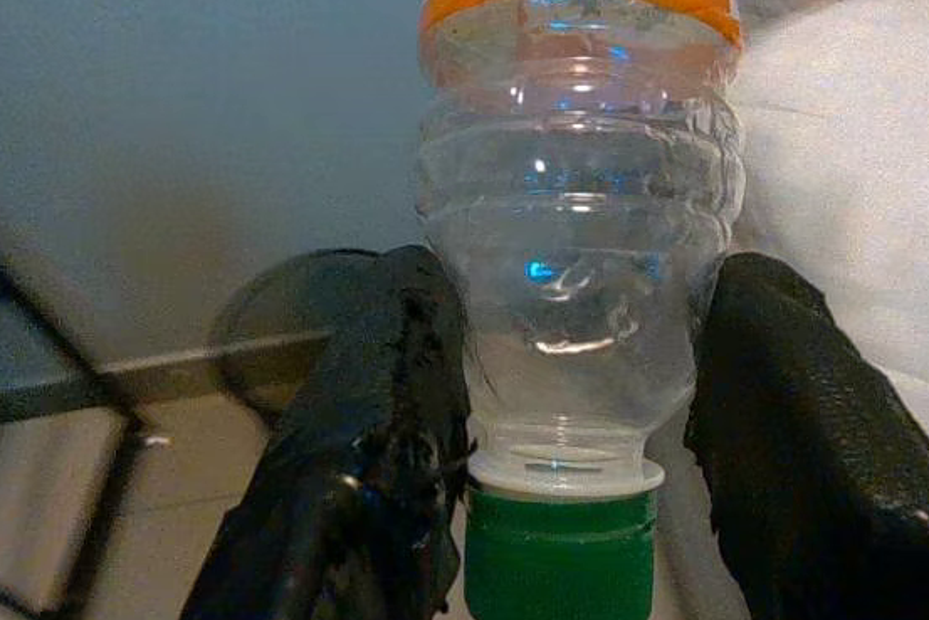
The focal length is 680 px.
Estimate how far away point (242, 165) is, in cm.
80.6
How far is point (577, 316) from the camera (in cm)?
8.7
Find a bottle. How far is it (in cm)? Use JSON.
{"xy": [582, 175], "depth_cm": 8.6}
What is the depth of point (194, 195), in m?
0.819
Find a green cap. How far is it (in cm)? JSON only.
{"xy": [551, 562], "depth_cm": 8.2}
